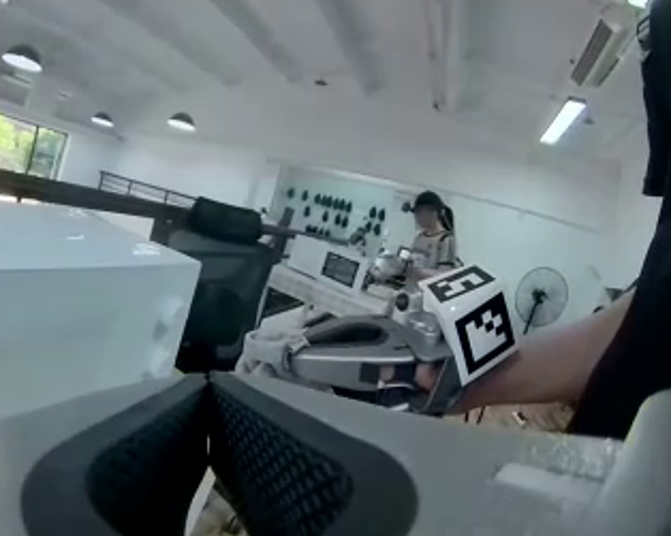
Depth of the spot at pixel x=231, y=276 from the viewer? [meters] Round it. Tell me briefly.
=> Measured from the camera, the spot at pixel x=231, y=276 is 1.36 meters away.
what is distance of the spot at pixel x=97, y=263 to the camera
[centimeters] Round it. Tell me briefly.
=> The spot at pixel x=97, y=263 appears at a camera distance of 25 centimeters.
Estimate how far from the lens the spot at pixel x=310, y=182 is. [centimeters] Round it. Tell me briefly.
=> From the viewpoint of this photo, the spot at pixel x=310, y=182 is 551 centimeters away.
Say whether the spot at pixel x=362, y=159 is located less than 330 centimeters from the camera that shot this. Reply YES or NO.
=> NO.
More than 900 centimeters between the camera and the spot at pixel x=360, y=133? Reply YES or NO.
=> NO.
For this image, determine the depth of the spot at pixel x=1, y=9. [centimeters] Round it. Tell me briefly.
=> From where the picture was taken, the spot at pixel x=1, y=9 is about 206 centimeters away.
